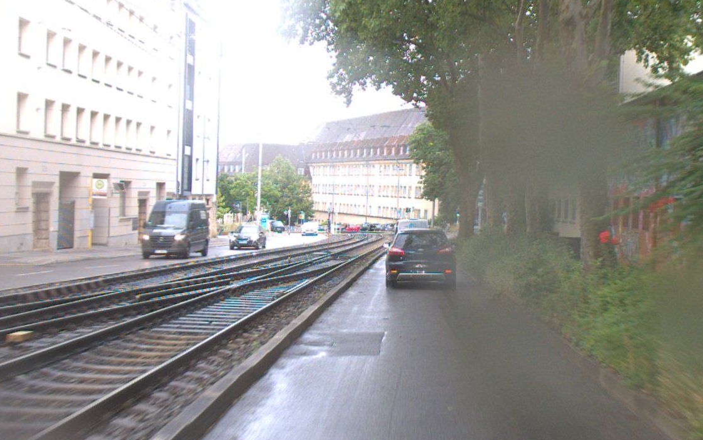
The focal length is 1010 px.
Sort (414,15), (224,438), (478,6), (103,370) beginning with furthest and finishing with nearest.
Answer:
(414,15) > (478,6) > (103,370) > (224,438)

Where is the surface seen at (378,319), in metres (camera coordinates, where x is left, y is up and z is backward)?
(-0.44, -1.51, -16.17)

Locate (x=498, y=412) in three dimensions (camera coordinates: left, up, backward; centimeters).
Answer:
(-118, -146, -802)

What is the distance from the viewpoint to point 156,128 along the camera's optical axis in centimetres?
6414

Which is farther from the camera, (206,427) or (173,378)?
(173,378)

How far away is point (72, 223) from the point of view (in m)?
49.8

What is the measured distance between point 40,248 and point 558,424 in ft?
136

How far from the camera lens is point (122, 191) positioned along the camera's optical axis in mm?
55279

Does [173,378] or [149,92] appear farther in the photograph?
[149,92]

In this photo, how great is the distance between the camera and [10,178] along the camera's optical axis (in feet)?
136

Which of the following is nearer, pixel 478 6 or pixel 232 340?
pixel 232 340

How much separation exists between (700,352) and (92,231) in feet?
153

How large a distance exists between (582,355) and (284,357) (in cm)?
340

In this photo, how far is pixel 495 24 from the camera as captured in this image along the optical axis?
2973 cm

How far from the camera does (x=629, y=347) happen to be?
9.88m

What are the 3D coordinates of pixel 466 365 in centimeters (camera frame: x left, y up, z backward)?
(-122, -147, -1067)

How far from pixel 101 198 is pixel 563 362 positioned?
140ft

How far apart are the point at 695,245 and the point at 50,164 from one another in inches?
1572

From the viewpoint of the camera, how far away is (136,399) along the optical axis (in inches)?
346

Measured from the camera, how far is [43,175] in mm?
45064

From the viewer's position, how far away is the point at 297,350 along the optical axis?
39.1ft

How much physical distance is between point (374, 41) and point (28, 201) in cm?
1668

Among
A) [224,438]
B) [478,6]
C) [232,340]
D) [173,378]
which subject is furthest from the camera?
[478,6]
